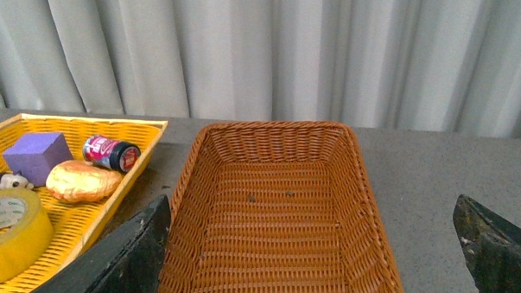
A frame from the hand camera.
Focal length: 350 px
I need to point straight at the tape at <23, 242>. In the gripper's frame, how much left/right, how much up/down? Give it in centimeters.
29 centimeters to the left; 24 centimeters down

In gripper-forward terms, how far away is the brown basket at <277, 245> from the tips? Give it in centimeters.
21 centimeters

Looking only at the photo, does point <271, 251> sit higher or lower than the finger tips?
lower

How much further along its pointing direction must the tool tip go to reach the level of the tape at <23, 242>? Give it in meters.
0.19 meters

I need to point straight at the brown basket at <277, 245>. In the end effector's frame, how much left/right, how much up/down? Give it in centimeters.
1 centimeter to the left / 26 centimeters down

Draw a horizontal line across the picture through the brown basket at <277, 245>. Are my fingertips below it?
no

